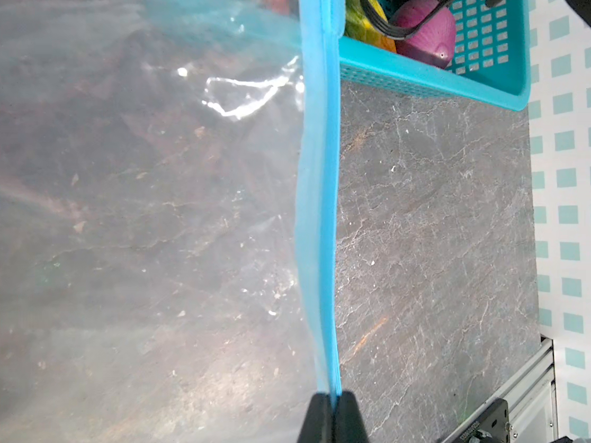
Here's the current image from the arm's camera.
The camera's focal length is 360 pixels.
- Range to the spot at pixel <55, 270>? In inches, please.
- Somewhere near 8.0in.
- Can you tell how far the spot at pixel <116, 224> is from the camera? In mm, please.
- Approximately 218mm.
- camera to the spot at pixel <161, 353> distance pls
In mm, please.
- Looks like 233mm.
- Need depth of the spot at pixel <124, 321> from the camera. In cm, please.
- The depth is 22.1cm.
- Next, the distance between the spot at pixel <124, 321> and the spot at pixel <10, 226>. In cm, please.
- 7.3cm or so.
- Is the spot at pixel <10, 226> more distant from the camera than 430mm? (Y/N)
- N
